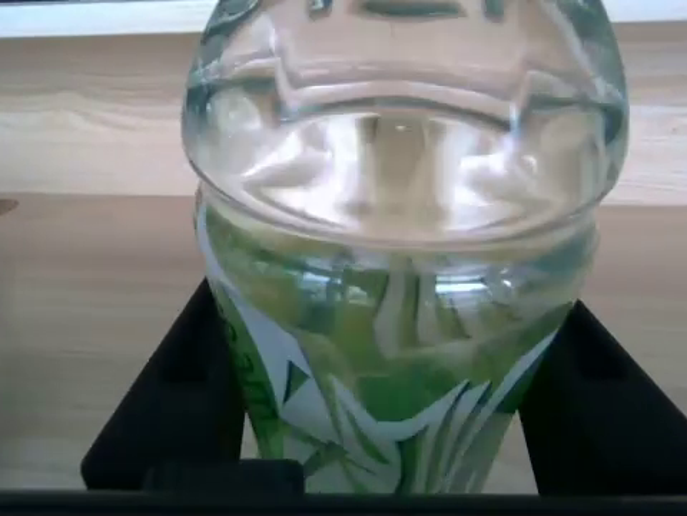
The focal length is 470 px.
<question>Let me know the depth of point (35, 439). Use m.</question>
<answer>0.224 meters</answer>
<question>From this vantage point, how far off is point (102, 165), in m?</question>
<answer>0.465 meters</answer>
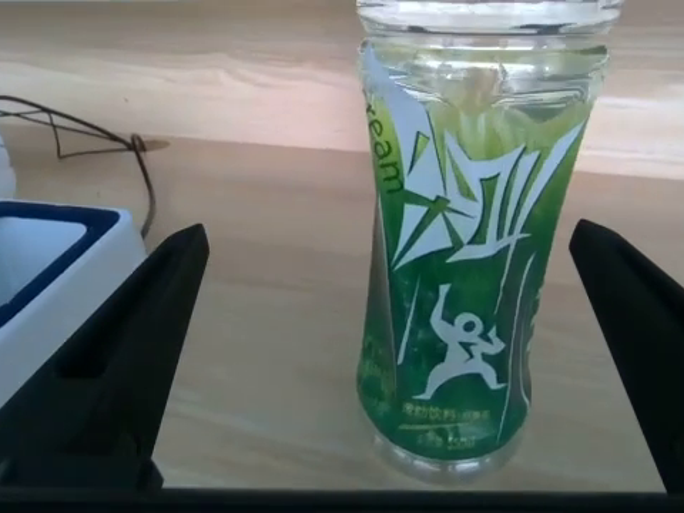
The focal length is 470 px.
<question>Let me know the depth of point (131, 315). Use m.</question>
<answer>0.086 meters</answer>
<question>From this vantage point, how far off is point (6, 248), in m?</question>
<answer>0.232 meters</answer>
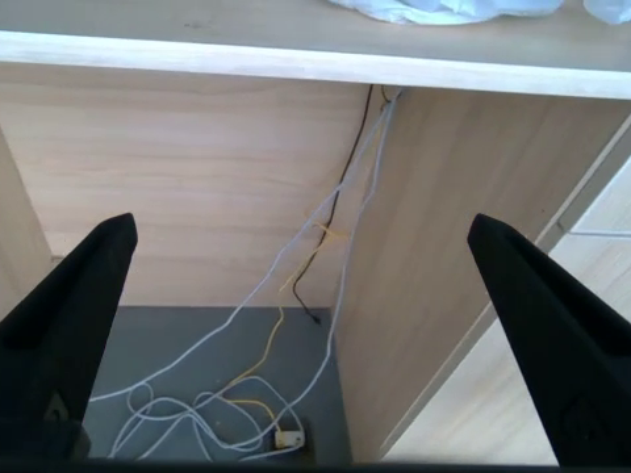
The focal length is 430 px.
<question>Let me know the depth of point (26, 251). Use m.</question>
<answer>0.913 meters</answer>
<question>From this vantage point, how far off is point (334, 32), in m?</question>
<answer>0.276 meters</answer>
